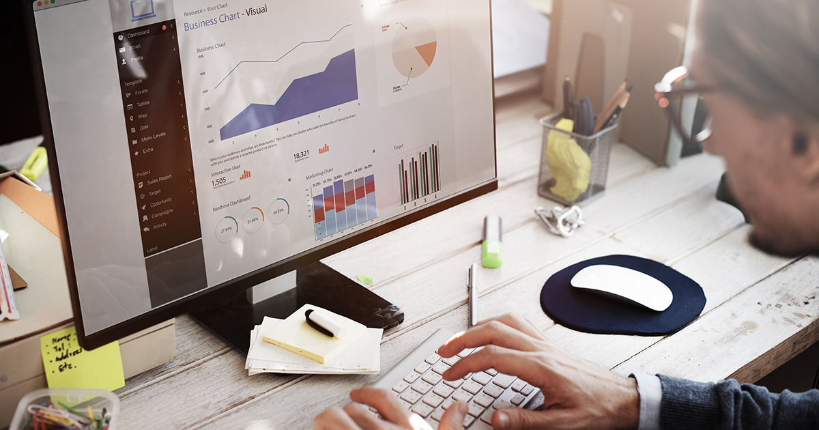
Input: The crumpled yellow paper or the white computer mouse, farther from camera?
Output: The crumpled yellow paper
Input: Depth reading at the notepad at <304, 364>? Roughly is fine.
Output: Roughly 85 centimeters
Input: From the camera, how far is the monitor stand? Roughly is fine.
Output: Roughly 94 centimeters
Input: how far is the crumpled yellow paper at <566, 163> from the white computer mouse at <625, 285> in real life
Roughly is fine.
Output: Roughly 22 centimeters
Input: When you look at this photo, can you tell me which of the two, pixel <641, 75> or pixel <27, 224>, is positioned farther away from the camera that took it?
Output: Pixel <641, 75>
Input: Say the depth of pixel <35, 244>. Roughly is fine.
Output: Roughly 89 centimeters
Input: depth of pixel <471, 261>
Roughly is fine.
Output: Roughly 103 centimeters
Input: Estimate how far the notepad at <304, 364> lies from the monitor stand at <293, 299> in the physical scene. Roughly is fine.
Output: Roughly 11 centimeters
